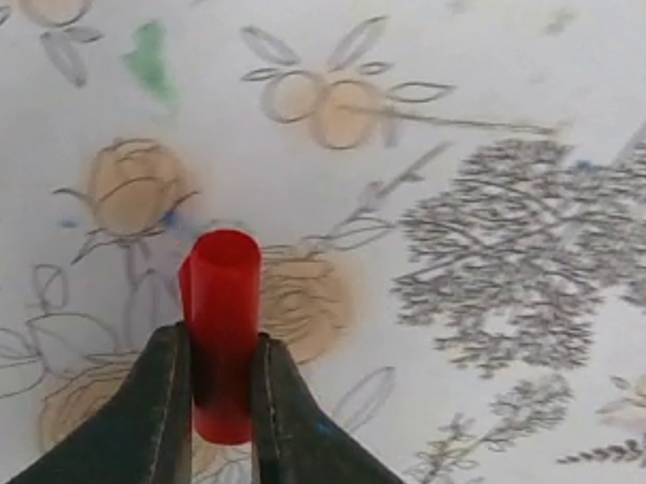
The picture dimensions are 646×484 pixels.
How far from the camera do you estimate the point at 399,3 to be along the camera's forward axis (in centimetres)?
13.8

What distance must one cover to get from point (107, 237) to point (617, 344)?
112 mm

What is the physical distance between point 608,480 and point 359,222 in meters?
0.102

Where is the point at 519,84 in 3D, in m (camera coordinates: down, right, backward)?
(-0.027, 0.034, -0.150)

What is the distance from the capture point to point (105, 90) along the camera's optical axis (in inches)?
5.29

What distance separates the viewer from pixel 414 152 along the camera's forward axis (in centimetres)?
15.3

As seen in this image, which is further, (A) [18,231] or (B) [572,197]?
(B) [572,197]

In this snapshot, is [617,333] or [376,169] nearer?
[376,169]

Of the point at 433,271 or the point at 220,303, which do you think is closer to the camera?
the point at 220,303

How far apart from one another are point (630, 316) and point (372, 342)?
5.6 cm

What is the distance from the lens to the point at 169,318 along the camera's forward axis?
15.9cm

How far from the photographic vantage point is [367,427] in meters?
0.185

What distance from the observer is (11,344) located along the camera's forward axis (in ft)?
0.508

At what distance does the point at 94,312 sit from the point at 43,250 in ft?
0.054

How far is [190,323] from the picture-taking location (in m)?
0.134

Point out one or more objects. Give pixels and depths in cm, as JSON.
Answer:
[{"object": "red cap", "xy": [222, 297], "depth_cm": 12.7}]

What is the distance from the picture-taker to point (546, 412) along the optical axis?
194 millimetres

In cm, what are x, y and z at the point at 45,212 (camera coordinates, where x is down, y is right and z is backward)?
(-0.5, -4.9, -14.3)
